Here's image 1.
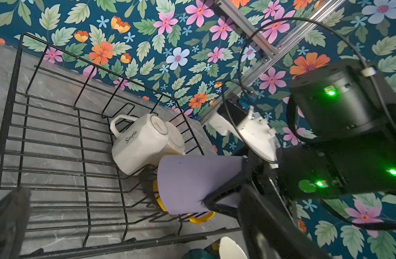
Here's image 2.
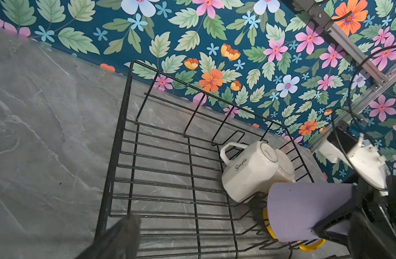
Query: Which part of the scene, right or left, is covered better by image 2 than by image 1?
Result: left
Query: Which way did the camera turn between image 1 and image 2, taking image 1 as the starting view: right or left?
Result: left
